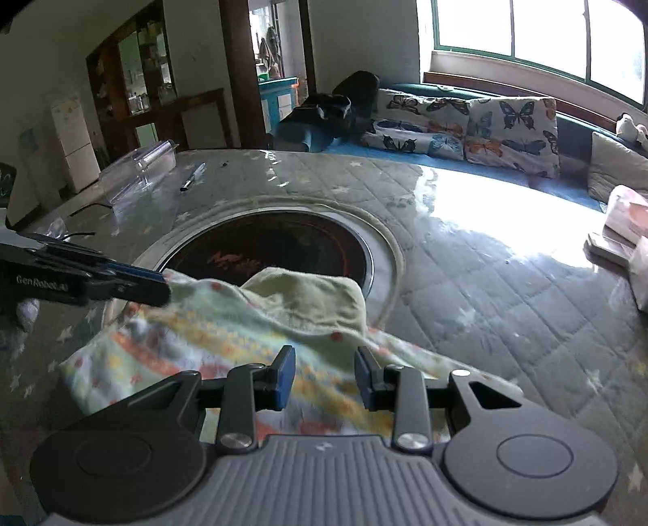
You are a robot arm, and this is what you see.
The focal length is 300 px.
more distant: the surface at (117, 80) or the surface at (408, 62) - The surface at (117, 80)
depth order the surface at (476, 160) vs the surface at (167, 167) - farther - The surface at (476, 160)
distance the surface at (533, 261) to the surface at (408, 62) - 1.89 metres
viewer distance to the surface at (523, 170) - 1.28 metres
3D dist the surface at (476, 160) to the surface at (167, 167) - 1.47 metres
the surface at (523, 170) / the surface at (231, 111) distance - 2.39 metres
